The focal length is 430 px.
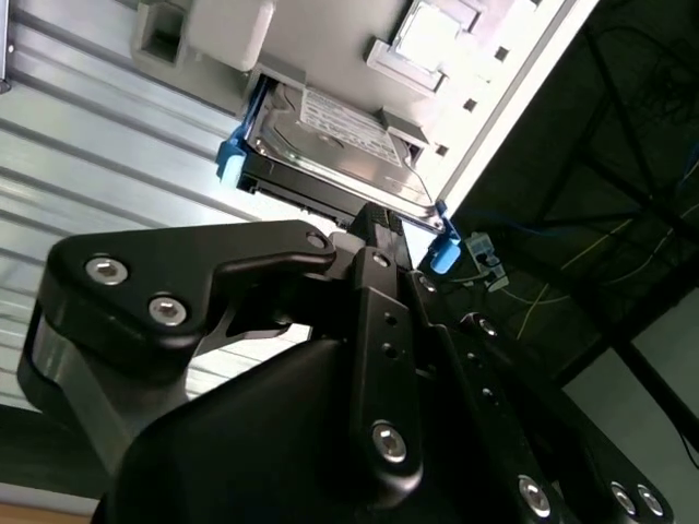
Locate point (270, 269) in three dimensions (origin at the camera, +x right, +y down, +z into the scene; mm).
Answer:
(-18, 2, 101)

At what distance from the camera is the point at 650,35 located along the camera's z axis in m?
1.073

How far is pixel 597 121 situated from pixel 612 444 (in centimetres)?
131.0

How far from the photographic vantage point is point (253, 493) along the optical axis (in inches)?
2.23

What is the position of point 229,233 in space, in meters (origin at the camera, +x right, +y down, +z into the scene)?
(-0.027, -0.006, 0.100)

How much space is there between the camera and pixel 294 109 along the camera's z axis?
0.768ft

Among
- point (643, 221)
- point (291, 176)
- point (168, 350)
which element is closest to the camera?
point (168, 350)

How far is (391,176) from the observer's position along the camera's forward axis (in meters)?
0.219

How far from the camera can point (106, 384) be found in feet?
0.222

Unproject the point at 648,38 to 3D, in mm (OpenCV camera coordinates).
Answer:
(757, -558, 1078)

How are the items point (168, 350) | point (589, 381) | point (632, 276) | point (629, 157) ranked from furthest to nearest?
point (589, 381) > point (632, 276) > point (629, 157) > point (168, 350)

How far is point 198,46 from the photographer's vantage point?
16.5 cm

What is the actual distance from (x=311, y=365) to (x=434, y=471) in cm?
2.8

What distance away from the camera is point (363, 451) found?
62 mm

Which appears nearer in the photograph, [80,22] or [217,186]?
[80,22]

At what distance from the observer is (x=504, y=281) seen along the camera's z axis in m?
1.444

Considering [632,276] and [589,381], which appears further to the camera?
[589,381]

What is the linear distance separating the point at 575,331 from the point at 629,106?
816 mm

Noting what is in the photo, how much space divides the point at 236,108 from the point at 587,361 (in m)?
1.735

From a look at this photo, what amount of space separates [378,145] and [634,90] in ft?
4.032

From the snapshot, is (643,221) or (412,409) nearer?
(412,409)

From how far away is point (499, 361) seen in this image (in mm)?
110

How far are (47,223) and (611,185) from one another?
1.404 meters
